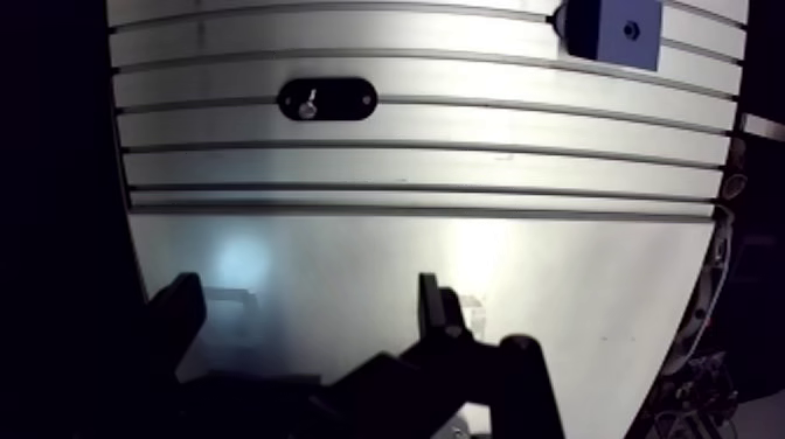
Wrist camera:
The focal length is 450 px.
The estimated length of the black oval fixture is 0.104 m.
